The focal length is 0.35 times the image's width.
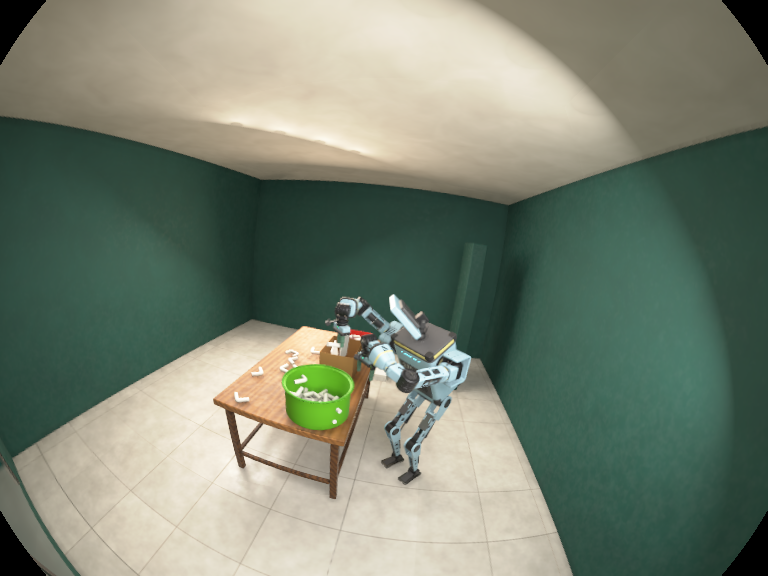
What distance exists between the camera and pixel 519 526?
4.015ft

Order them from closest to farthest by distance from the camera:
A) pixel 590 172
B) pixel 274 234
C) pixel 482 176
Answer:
pixel 590 172 < pixel 482 176 < pixel 274 234

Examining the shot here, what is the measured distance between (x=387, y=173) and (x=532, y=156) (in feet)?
6.415

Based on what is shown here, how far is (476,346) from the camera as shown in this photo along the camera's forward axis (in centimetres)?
432.9

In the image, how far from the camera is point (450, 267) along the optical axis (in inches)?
163.60

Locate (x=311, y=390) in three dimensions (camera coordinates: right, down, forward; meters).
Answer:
(-0.496, 0.701, 1.692)

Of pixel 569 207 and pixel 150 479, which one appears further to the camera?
pixel 569 207

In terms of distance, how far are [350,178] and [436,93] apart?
2.832 meters

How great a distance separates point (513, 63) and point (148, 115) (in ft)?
7.926

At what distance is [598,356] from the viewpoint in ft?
4.683

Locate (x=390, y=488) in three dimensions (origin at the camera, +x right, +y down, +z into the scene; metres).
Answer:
(0.050, 1.546, 1.660)

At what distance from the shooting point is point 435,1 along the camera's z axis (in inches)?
19.61

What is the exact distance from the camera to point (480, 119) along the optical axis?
1356 millimetres

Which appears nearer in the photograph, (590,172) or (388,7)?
(388,7)

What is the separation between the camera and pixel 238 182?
360.6 cm

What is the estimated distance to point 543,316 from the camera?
240.4 cm

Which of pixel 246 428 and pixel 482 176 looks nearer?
pixel 246 428

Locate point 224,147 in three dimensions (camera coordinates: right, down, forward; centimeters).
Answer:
(-173.2, -152.6, 226.5)

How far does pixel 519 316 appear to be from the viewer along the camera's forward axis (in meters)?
3.026

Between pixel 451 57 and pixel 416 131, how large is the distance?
0.956m

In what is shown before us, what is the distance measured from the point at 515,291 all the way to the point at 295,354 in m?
2.799

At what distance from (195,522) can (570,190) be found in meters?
4.028

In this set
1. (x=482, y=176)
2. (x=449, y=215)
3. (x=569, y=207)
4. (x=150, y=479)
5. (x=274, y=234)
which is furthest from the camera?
(x=274, y=234)
